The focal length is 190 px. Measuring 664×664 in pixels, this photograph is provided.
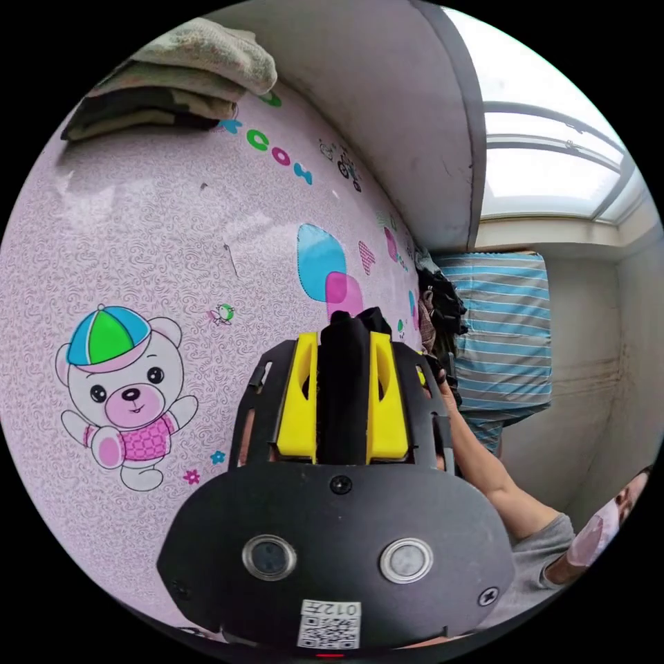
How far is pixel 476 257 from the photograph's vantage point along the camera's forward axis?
133.9 cm

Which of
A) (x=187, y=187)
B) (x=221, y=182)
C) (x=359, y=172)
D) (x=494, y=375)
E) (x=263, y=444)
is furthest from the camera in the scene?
(x=494, y=375)

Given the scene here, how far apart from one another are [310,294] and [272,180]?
20.2 cm

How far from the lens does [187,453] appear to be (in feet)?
0.452

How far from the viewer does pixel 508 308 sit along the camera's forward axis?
1180 millimetres

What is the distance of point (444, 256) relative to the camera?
150.0cm

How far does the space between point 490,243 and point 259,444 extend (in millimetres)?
2072

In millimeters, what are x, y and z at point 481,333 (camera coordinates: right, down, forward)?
(1176, -33, 1300)

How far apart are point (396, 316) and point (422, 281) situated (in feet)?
2.417

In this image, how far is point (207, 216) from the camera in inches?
6.53

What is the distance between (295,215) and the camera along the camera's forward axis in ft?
0.940

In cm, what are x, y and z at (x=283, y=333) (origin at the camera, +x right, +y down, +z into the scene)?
(-6.9, -0.6, 26.2)

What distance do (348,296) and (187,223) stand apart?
0.326 m

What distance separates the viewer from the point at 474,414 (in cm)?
140.1

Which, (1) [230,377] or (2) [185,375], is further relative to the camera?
(1) [230,377]

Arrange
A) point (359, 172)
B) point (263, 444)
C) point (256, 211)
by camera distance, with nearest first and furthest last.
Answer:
point (263, 444) < point (256, 211) < point (359, 172)

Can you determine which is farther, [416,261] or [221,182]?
[416,261]

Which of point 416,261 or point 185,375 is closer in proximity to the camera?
point 185,375

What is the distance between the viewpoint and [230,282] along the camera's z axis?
0.644ft

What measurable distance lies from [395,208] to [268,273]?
1061mm

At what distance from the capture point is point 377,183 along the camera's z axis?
2.395ft

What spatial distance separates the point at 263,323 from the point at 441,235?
5.018 ft

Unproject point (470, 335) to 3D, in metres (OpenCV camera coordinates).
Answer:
(1.096, -0.017, 1.342)
